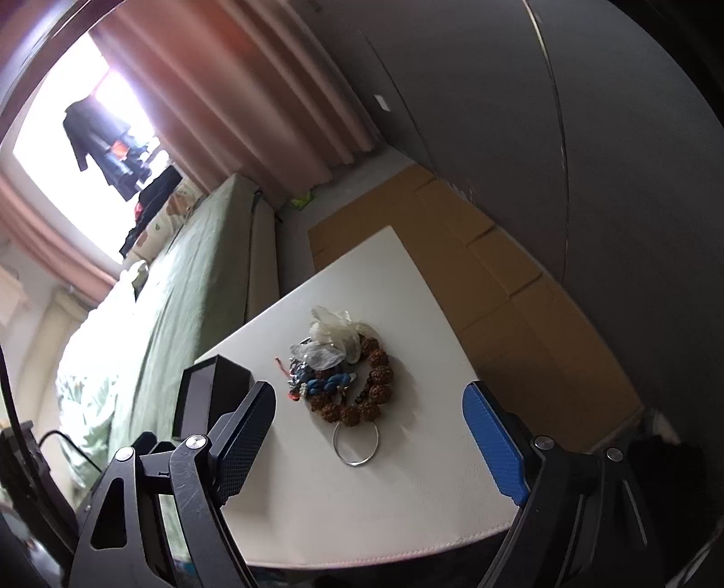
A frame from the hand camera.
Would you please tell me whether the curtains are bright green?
No, they're pinkish-brown.
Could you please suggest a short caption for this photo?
Gripper above beaded jewellery on a table
What is the true 3D distance from the table seen at column 407, row 474 to point column 360, row 510 (millimetres)? Format: JSON
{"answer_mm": 55}
Which one is more in the foreground, point column 185, row 153 or the table seen at column 407, row 474? Format: JSON
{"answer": "table seen at column 407, row 474"}
What's the distance to point column 166, row 235 from the camera position (millimetres)? Format: JSON
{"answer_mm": 1494}
Point column 475, row 304 is how far from the camera (millimetres)? Format: JSON
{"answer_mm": 719}
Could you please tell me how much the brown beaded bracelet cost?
I'm sorry, but I can't tell its price from the photo.
